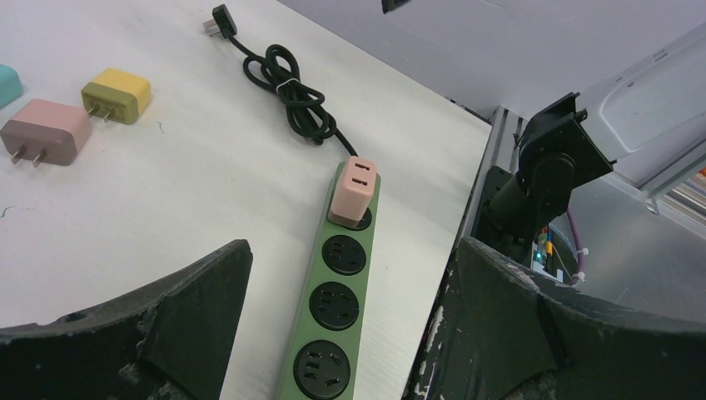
The lateral shift required before the jaws line up with the yellow plug at <116, 95> is twenty-one centimetres left.
The distance separating the green power strip at <317, 375> from the fingertips is twelve centimetres.
From the fingertips, the distance to the pink plug at <354, 192> comes to thirteen centimetres.
Along the tool axis, the yellow plug at <116, 95> sits beyond the tool tip by nineteen centimetres.
